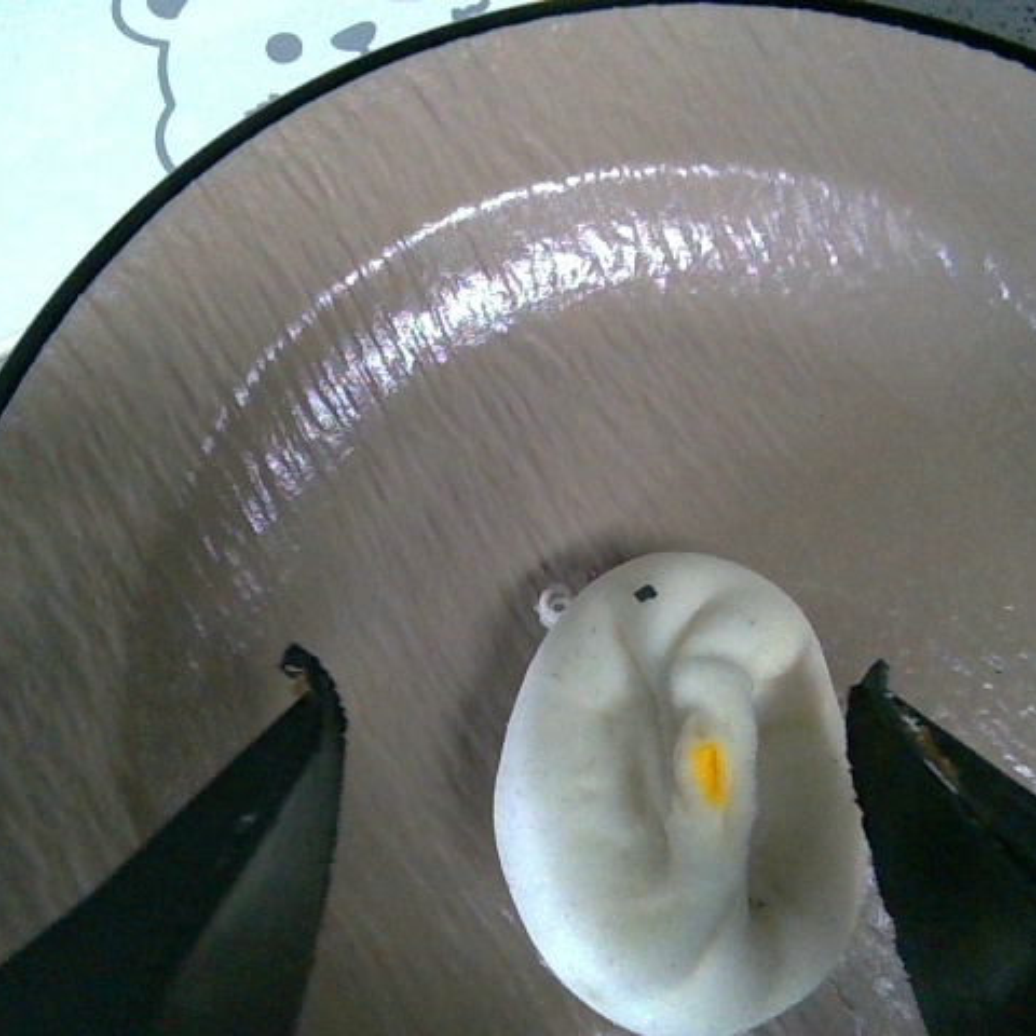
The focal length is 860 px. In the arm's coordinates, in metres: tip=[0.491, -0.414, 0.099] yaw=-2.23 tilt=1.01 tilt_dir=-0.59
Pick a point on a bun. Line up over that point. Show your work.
Bun: pixel (672, 788)
Spot straight below the gripper: (583, 725)
Error right in the image ≈ 0.010 m
Error up in the image ≈ -0.008 m
Image right, in the arm's axes = (cos(yaw), sin(yaw)) = (cos(-2.23), sin(-2.23)) = (-0.612, -0.790)
Image up, in the arm's axes = (-sin(yaw), cos(yaw)) = (0.790, -0.612)
Move = error right × image right + error up × image up = 0.010 × (-0.612, -0.790) + (-0.008) × (0.790, -0.612) = (-0.012, -0.003) m
Goal = tip + move = (0.491, -0.414) + (-0.012, -0.003) = (0.479, -0.417) m
Length of the move = √((-0.012)² + (-0.003)²) = 0.012 m
Lined up already (within 0.02 m)? 0.012 < 0.02, so yes
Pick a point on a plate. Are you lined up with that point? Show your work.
Plate: pixel (469, 389)
Spot straight below the gripper: (583, 725)
Error right in the image ≈ -0.017 m
Error up in the image ≈ 0.060 m
Image right, in the arm's axes = (cos(yaw), sin(yaw)) = (cos(-2.23), sin(-2.23)) = (-0.612, -0.790)
Image up, in the arm's axes = (-sin(yaw), cos(yaw)) = (0.790, -0.612)
Move = error right × image right + error up × image up = -0.017 × (-0.612, -0.790) + 0.060 × (0.790, -0.612) = (0.058, -0.023) m
Goal = tip + move = (0.491, -0.414) + (0.058, -0.023) = (0.549, -0.437) m
Length of the move = √(0.058² + (-0.023)²) = 0.062 m
Lined up (within 0.02 m)? 0.062 ≥ 0.02, so no
